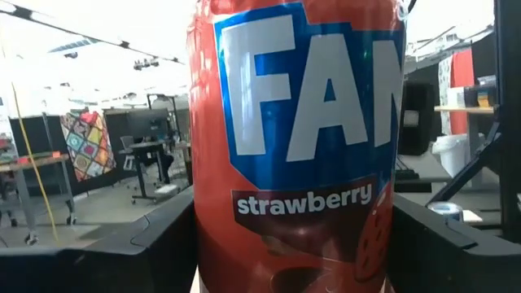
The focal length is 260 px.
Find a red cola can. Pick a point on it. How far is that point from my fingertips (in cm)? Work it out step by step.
Where the fingertips would meet: at (287, 195), depth: about 11.0 cm
Red cola can: at (297, 60), depth: about 6.2 cm
Ahead = object depth - fingertip depth = 6.2 - 11.0 = -4.8 cm
Right of the fingertips: about -0.2 cm
Down from the fingertips: about -4.0 cm
Distance = sqrt(ahead^2 + right^2 + down^2) = sqrt((-4.8)^2 + (-0.2)^2 + (-4.0)^2) = 6.3 cm
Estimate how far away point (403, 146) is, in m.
0.20
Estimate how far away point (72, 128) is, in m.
4.69
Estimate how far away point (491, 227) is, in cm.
60.1
